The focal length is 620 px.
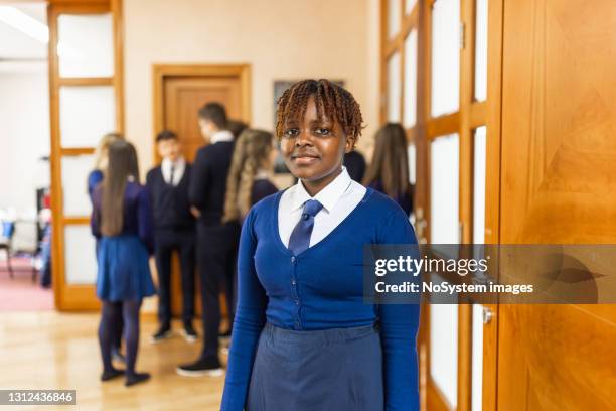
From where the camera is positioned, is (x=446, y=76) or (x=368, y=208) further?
(x=446, y=76)

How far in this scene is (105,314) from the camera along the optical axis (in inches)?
142

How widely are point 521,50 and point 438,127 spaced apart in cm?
134

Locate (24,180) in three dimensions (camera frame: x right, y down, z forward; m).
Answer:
(-4.68, -0.41, 10.27)

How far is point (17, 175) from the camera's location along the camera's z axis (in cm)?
1023

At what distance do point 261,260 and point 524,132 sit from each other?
0.65 meters

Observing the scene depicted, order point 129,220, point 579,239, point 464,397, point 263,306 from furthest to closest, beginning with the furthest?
1. point 129,220
2. point 464,397
3. point 263,306
4. point 579,239

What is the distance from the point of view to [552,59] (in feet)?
4.05

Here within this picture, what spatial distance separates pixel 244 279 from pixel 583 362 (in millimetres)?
689

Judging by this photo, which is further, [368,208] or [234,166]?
[234,166]

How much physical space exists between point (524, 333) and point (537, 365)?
0.29ft

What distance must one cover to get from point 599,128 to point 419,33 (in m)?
2.19

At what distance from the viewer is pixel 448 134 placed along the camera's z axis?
8.46ft

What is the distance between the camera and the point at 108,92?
539 centimetres

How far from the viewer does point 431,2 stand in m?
2.90

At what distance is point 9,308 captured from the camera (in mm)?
5730

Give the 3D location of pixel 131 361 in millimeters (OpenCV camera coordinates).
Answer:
(-1035, 911, 3646)

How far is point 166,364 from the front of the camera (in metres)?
4.07

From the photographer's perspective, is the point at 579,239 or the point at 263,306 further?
the point at 263,306

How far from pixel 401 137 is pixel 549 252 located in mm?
1889

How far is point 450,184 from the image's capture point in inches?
103

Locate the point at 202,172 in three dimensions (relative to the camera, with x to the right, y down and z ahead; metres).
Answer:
(-0.63, -0.20, 3.74)

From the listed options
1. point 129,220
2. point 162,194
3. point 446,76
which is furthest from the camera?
point 162,194
